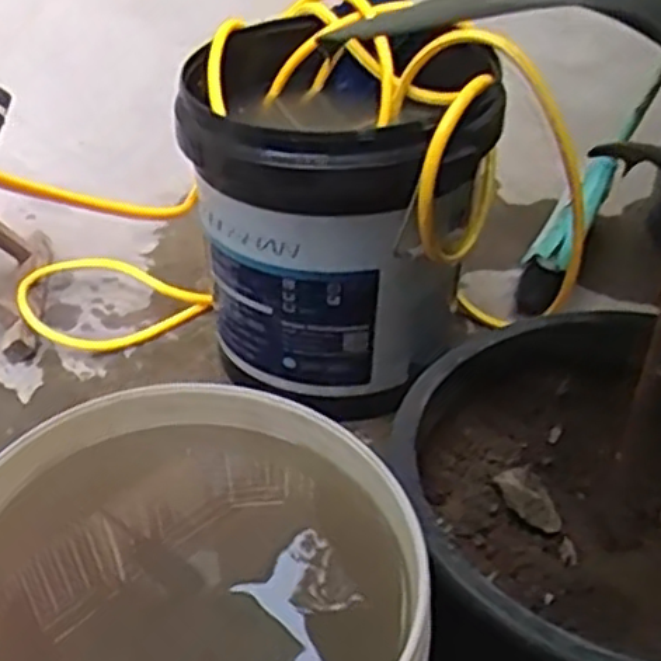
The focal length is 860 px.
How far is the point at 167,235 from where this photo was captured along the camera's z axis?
4.937 feet

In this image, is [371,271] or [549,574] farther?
[371,271]

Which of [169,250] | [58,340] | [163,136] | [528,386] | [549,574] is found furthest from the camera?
[163,136]

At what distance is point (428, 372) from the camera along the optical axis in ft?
2.21

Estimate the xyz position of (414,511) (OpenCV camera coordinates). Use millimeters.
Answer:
(51, 114, 550)

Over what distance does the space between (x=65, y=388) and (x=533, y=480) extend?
0.73 meters

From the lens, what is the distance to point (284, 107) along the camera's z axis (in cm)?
114.8

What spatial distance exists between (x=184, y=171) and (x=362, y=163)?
2.939ft

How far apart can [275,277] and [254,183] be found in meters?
0.11

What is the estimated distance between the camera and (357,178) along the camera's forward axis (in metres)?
0.90

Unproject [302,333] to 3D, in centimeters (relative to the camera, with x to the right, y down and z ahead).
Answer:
(-3.6, 0.3, 103.1)

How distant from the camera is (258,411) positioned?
0.61 m

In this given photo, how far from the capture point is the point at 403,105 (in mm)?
1086

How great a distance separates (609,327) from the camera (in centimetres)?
69.7

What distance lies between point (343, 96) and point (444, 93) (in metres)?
0.17

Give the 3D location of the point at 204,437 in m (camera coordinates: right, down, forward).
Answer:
(-0.096, 0.081, 0.644)

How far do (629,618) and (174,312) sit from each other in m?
0.83

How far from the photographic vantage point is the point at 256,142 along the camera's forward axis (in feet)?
3.04

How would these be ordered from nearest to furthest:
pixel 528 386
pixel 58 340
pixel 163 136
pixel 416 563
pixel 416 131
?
pixel 416 563 < pixel 528 386 < pixel 416 131 < pixel 58 340 < pixel 163 136

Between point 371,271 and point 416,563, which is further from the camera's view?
point 371,271

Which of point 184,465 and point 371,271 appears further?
point 371,271

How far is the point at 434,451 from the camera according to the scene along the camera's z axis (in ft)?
2.28

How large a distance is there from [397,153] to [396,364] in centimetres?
30.3
